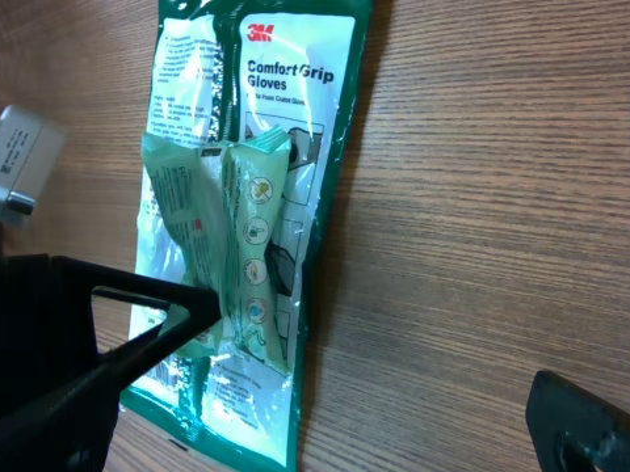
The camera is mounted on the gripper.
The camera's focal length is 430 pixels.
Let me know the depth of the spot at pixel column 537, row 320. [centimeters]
17.0cm
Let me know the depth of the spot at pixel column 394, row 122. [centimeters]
19.1cm
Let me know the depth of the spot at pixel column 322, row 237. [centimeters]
21.1cm
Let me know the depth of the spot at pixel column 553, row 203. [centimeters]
16.2cm
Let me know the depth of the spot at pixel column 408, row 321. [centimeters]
19.9cm
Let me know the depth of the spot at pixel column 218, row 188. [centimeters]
20.3cm
